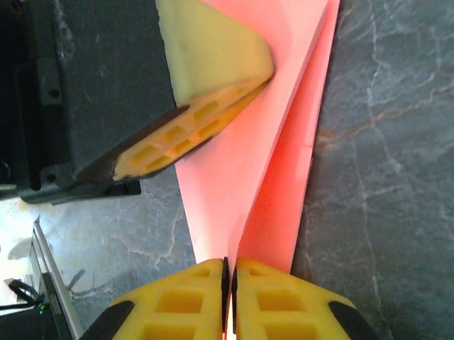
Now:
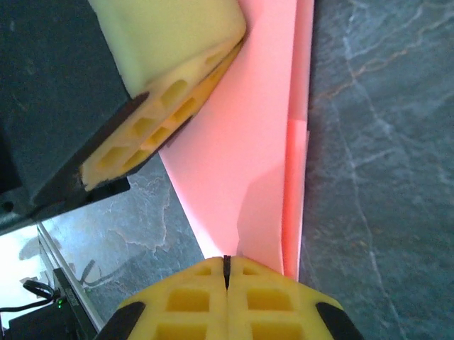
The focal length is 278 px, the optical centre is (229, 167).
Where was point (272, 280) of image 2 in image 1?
moved
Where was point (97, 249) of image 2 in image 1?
[95, 256]
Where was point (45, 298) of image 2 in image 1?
[26, 302]
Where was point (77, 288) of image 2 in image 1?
[63, 296]
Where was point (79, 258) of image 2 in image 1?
[72, 264]
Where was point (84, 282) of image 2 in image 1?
[71, 292]
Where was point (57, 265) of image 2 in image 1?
[46, 270]
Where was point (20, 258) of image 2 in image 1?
[9, 257]
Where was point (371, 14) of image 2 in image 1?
[392, 73]
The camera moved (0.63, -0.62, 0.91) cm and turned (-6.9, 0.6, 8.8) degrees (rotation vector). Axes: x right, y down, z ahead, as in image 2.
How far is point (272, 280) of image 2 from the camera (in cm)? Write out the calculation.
In image 1: it moved, so can't triangulate
Estimated depth ~ 7.4 cm
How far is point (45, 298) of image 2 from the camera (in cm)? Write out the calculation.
In image 1: (26, 302)
Lens distortion: small
Corrected for the turn = (26, 302) rotated by (6.9, -0.6, -8.8) degrees = (52, 291)
Disparity in x = 52 - 45 = 7 px, too small to triangulate
Estimated depth ~ 38.5 cm
